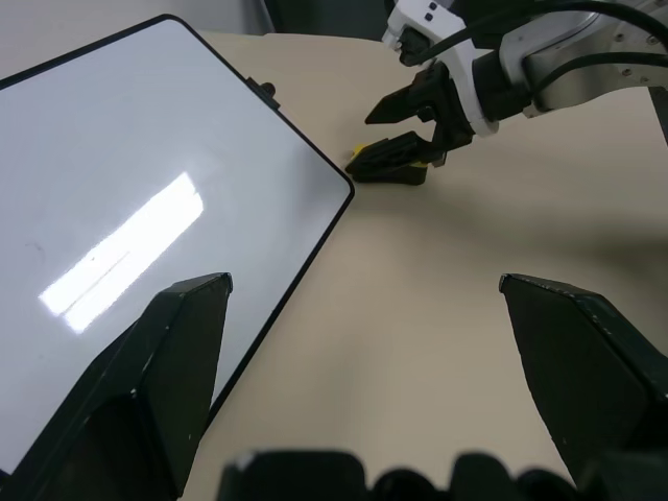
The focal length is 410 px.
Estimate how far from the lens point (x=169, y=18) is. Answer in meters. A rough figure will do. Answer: About 0.33 meters.
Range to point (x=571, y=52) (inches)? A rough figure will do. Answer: 10 inches from the camera.
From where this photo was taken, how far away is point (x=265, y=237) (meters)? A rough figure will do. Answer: I'd say 0.30 meters.
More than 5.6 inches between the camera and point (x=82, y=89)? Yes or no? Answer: yes
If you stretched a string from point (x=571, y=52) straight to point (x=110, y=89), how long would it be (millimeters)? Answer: ~292 millimeters
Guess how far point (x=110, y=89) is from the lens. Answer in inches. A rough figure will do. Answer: Looks like 11 inches.
